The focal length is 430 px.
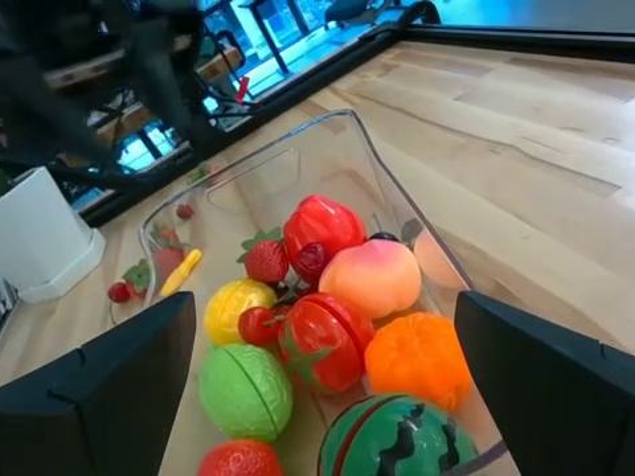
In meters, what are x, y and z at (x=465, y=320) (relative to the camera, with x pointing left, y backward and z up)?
(-0.036, -0.106, -0.020)

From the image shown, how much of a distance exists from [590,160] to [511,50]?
0.251m

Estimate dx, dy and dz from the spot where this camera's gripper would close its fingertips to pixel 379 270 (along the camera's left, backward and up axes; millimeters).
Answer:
(-30, -141, 0)

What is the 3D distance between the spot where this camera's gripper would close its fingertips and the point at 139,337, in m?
0.050

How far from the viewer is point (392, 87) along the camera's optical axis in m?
0.584

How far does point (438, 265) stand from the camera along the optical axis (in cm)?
29.8

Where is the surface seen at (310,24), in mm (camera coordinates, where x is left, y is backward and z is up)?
(69, -3975, 1978)

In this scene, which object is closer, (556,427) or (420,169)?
(556,427)

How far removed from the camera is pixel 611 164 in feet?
0.977

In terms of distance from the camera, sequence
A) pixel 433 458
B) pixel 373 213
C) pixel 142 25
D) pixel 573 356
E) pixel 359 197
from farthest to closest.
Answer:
pixel 359 197
pixel 373 213
pixel 142 25
pixel 433 458
pixel 573 356

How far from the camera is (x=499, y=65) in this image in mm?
488

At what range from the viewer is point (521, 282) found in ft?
0.845

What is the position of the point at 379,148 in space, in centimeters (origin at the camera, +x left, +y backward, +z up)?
(-6.6, -46.7, 9.6)

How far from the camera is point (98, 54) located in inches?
10.75

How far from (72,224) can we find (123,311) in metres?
0.195

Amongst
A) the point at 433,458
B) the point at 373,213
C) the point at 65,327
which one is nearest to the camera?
the point at 433,458

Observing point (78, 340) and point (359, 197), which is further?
point (78, 340)

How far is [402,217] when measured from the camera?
35.6 centimetres

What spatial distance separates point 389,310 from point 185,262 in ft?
0.877

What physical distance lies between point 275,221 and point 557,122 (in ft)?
0.873

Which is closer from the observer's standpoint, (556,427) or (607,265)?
(556,427)

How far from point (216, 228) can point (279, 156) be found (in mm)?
142

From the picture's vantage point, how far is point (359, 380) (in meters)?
0.228

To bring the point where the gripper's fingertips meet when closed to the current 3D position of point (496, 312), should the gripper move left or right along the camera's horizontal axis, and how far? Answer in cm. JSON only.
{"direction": "right", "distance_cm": 3.3}

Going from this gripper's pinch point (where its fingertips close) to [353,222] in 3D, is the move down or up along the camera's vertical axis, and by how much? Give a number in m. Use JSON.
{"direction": "up", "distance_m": 0.029}

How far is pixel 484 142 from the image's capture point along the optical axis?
1.263ft

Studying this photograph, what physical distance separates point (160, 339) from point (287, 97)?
0.685 metres
